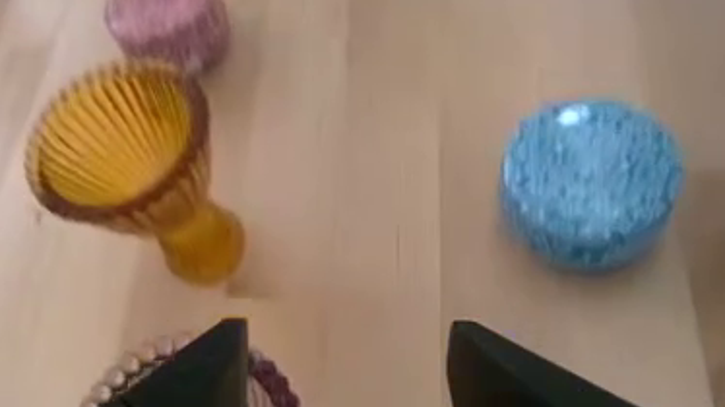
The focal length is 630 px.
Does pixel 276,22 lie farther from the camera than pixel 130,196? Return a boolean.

true

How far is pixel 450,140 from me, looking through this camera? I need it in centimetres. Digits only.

30.1

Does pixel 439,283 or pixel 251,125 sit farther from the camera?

pixel 251,125

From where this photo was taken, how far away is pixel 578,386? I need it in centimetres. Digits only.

8.1

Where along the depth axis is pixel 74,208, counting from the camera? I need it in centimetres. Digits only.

20.4

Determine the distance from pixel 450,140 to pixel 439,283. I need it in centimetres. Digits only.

7.3

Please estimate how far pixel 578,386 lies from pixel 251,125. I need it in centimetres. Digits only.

26.4

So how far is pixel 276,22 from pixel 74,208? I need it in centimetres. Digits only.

19.2

